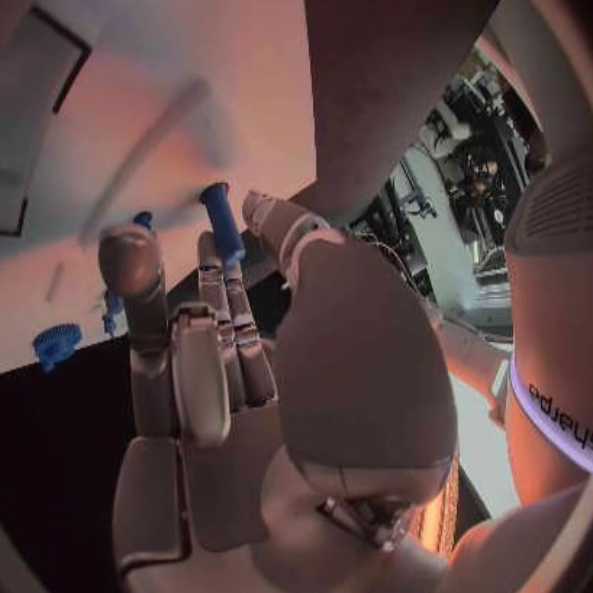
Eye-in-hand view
how far away is the small blue cylindrical peg seen at x=222, y=224 from the camera in this shot
Answer in cm.
~11.1 centimetres
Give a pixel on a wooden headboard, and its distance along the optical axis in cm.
not in frame
